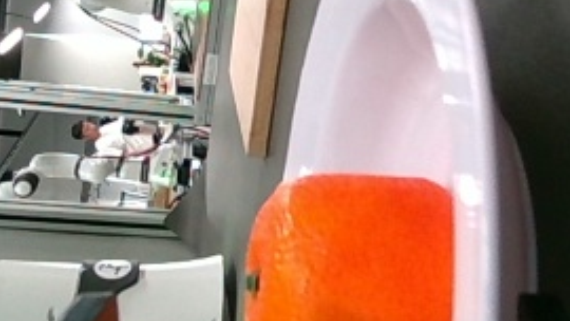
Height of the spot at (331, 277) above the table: 4.4cm
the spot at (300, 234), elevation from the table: 5.1cm
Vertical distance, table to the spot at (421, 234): 2.3cm
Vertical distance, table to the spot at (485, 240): 3.5cm
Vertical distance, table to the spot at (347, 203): 3.9cm
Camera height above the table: 8.9cm
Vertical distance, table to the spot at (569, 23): 0.0cm
